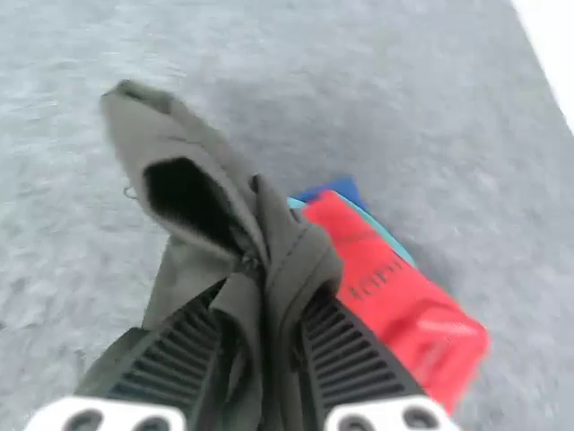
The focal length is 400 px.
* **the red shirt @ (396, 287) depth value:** 0.288 metres.
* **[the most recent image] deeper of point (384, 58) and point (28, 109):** Point (384, 58).
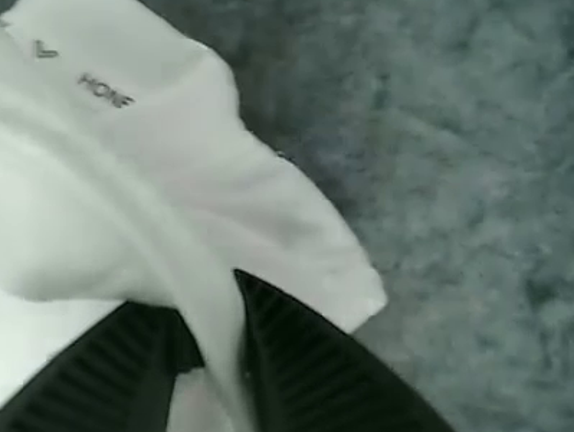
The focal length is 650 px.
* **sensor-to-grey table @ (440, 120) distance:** 0.173 metres.
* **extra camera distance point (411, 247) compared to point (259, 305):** 0.058 metres.
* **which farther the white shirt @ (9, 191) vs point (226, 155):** Point (226, 155).
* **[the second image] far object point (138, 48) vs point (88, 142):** Point (138, 48).
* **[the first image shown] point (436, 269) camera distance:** 0.368 metres.
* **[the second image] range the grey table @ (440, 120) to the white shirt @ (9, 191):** 0.110 metres.
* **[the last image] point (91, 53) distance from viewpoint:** 0.146 metres.
